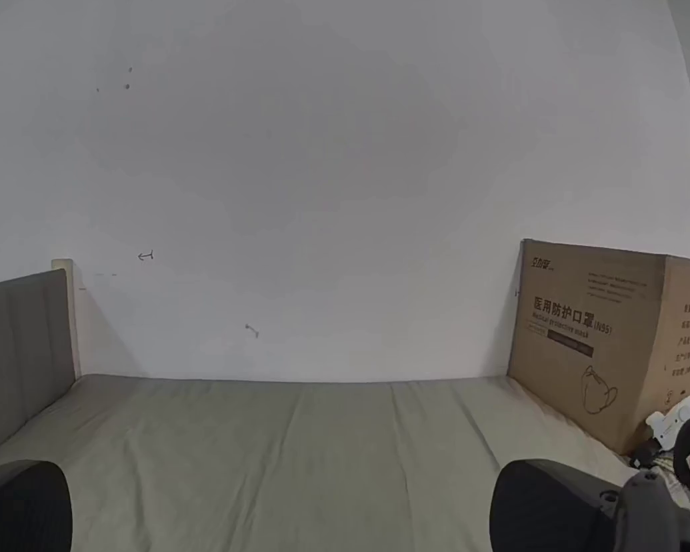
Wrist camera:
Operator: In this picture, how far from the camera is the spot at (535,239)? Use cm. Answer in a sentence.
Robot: The z-distance from the camera to the spot at (535,239) is 129.0 centimetres.
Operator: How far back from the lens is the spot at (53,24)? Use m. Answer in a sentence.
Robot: The z-distance from the camera to the spot at (53,24) is 0.859 metres.
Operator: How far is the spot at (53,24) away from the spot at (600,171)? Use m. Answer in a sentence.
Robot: The segment joining the spot at (53,24) and the spot at (600,171) has a length of 2.120 metres.
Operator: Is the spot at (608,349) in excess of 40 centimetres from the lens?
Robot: Yes.
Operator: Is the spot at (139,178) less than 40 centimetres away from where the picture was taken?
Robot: No.
